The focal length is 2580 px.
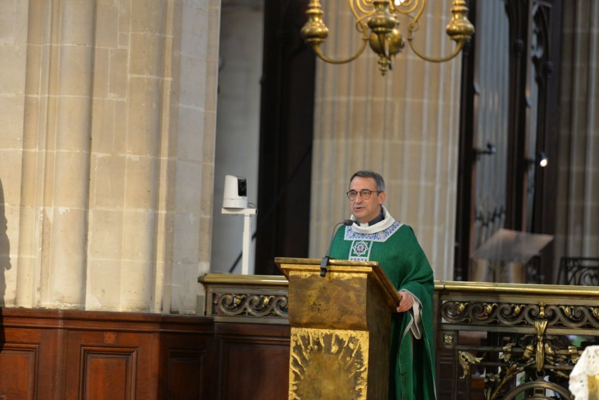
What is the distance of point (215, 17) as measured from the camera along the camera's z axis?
54.4 ft

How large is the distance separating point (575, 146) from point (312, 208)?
1021 cm

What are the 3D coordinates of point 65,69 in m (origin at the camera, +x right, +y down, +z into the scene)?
(-1.42, -0.79, 15.59)

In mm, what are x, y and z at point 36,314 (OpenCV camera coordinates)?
(-1557, 679, 15227)

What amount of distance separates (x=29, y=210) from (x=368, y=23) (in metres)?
3.88

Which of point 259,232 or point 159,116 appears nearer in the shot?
point 159,116

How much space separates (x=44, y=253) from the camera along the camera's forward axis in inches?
609

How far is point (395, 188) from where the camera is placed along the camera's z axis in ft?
71.6

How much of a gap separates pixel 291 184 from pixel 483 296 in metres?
10.2

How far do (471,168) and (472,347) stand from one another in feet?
35.0

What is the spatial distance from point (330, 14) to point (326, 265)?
33.2 feet

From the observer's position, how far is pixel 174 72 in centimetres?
1591

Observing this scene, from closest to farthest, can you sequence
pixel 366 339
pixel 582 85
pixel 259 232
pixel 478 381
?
pixel 366 339, pixel 478 381, pixel 259 232, pixel 582 85

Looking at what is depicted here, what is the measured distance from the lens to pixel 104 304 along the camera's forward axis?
15453mm

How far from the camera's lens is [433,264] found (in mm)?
21797

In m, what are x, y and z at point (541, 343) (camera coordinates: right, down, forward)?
(1.42, 0.84, 15.14)

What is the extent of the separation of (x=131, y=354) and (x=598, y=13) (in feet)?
57.4

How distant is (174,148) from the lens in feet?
52.2

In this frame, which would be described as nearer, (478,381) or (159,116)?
(159,116)

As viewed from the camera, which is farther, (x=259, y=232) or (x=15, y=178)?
(x=259, y=232)

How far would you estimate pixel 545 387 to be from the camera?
14.9m

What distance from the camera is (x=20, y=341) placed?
50.1 ft

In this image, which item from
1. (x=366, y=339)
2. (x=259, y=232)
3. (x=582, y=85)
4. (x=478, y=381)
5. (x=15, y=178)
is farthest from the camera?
(x=582, y=85)
